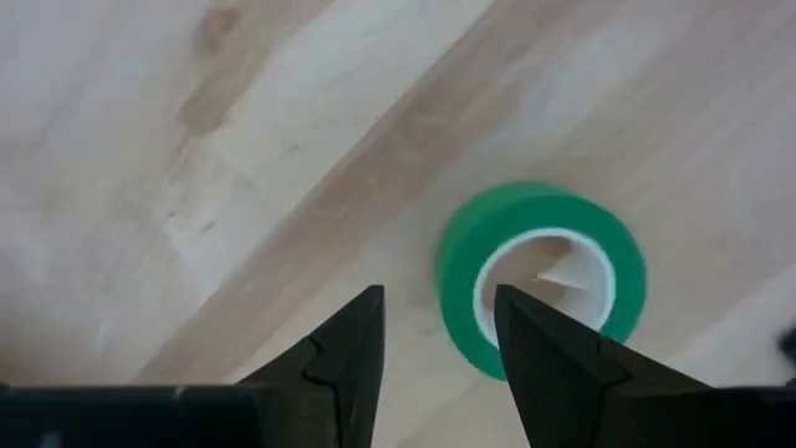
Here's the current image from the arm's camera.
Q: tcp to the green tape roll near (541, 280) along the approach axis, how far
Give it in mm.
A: 29 mm
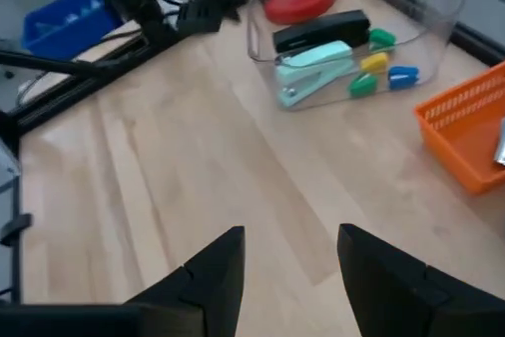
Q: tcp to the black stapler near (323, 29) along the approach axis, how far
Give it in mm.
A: 430 mm
